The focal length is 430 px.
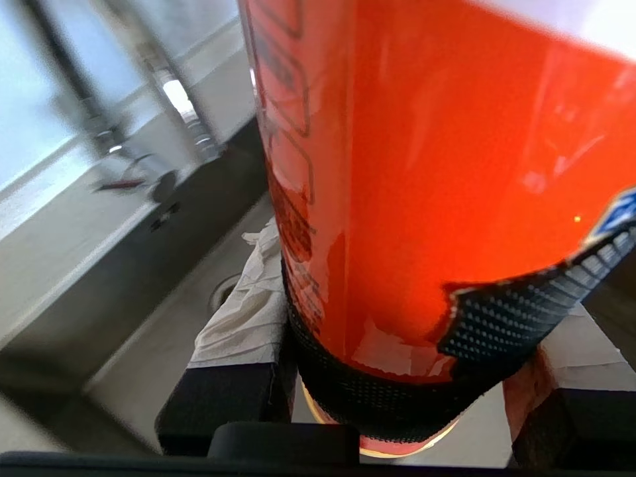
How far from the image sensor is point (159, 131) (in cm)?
61.9

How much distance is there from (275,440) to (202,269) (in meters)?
0.689

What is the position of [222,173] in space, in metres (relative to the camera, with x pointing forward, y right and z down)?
(0.653, -0.140, -0.096)

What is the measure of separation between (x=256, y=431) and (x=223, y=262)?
688mm

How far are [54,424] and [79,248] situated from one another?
195mm

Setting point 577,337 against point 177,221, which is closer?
point 577,337

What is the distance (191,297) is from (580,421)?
690 mm

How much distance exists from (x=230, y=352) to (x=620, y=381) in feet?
0.254

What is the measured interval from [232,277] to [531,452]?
67.1 cm

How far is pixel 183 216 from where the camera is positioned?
629 mm

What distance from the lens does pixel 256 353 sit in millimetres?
90

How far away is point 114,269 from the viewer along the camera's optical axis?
22.22 inches

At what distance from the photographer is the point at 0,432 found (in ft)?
1.441

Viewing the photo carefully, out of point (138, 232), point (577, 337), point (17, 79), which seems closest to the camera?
point (577, 337)

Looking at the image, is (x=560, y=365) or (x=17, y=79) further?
(x=17, y=79)

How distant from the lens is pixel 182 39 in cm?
58.2

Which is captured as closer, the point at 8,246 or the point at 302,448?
the point at 302,448

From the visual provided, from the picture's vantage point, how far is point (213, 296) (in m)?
0.715

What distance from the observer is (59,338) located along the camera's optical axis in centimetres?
54.4

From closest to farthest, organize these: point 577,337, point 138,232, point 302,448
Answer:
1. point 302,448
2. point 577,337
3. point 138,232

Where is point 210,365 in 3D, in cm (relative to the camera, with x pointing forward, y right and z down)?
(8.8, -2.1, 2.5)

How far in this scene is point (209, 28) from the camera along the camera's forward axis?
610 mm

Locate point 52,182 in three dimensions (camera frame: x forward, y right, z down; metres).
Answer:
(0.544, -0.318, -0.067)
